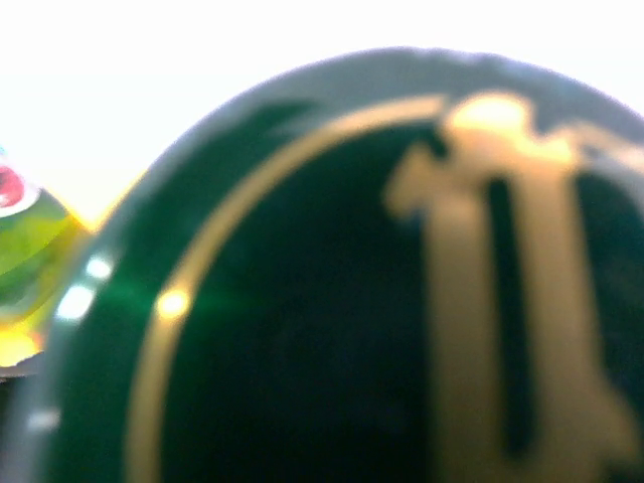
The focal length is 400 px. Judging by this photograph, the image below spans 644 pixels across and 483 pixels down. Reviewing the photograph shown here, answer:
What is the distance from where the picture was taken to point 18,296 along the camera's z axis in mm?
175

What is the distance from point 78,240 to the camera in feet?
0.65

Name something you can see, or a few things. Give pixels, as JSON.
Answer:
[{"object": "gold label", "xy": [332, 302]}]

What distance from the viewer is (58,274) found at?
7.41 inches
